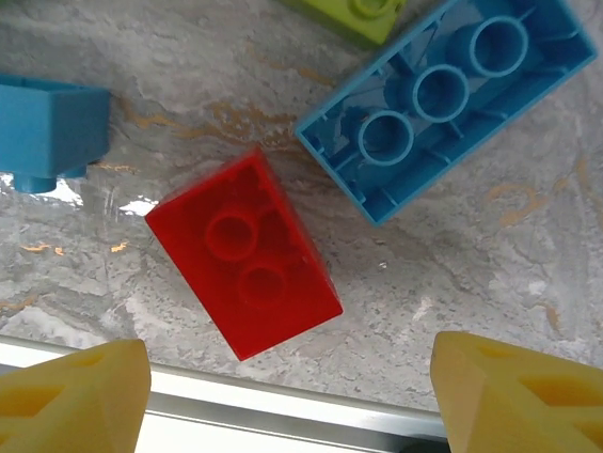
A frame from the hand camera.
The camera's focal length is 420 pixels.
Question: If the red lego at x=233, y=233 were turned to face away from the light-blue lego at x=505, y=41, which way would it face in the image, left or right?
Answer: left

Question: If the wrist camera were aimed at the red lego at x=233, y=233, which way should it pan to aim at the light-blue lego at x=505, y=41, left or right?
Answer: right

